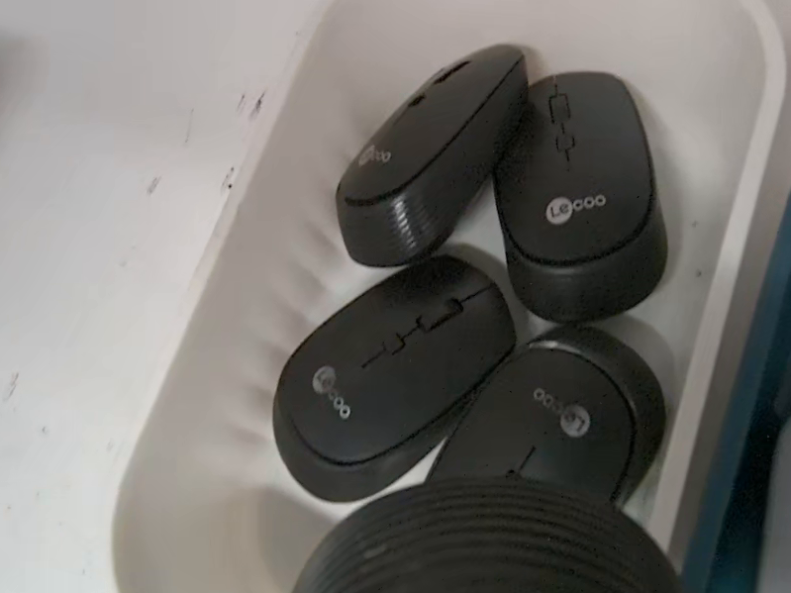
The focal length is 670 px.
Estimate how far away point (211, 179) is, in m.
0.31
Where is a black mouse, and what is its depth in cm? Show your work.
Pixel: (425, 161)
Opposite edges: (357, 261), (503, 45)
Apparent span = sqrt((503 - 357)**2 + (261 - 45)**2) = 261 px
Physical span ~ 9.6 cm
Distance = focal length * physical span / apparent span = 670 * 9.6 / 261 = 24.6 cm
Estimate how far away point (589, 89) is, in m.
0.25
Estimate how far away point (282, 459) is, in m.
0.26
